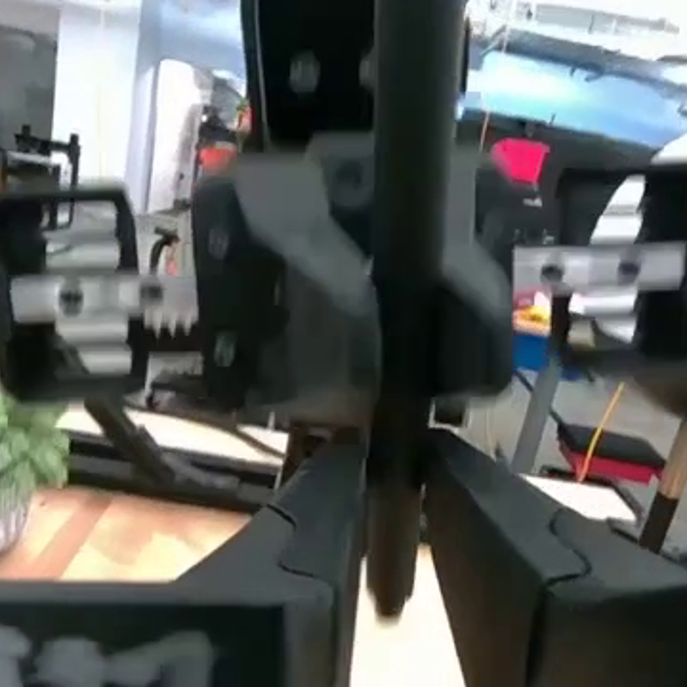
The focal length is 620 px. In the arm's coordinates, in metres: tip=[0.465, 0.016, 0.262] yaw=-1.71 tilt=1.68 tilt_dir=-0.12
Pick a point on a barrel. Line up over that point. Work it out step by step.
Barrel: at (409, 287)
Spot straight below the gripper: (383, 484)
Gap right in the picture ≈ -0.004 m
Gap up in the picture ≈ -0.008 m (as if seen from straight overhead; perspective puts the point's pixel above the landing spot)
Picture right, in the arm's axes = (cos(yaw), sin(yaw)) = (cos(-1.71), sin(-1.71)) = (-0.139, -0.990)
Picture up, in the arm's axes = (-sin(yaw), cos(yaw)) = (0.990, -0.139)
Move = gap right × picture right + gap up × picture up = -0.004 × (-0.139, -0.990) + (-0.008) × (0.990, -0.139) = (-0.007, 0.005) m
Goal = tip + move = (0.465, 0.016) + (-0.007, 0.005) = (0.458, 0.021) m
Length of the move = √((-0.007)² + 0.005²) = 0.009 m
Lined up already (within 0.02 m)? 0.009 < 0.02, so yes
